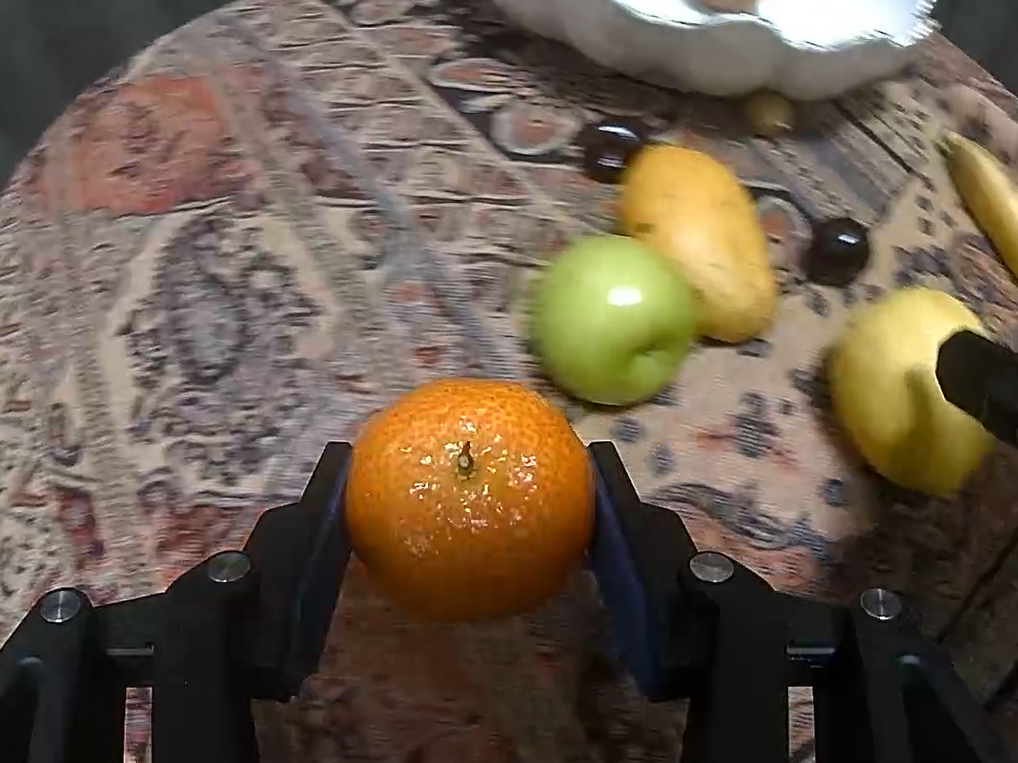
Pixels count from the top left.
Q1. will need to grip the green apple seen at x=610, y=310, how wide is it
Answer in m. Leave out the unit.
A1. 0.048

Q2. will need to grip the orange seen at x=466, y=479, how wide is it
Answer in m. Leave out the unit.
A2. 0.043

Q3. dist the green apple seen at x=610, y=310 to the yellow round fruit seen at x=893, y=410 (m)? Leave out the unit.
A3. 0.085

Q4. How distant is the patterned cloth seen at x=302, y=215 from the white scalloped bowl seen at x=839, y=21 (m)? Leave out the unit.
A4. 0.332

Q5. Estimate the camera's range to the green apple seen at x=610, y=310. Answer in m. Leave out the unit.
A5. 0.150

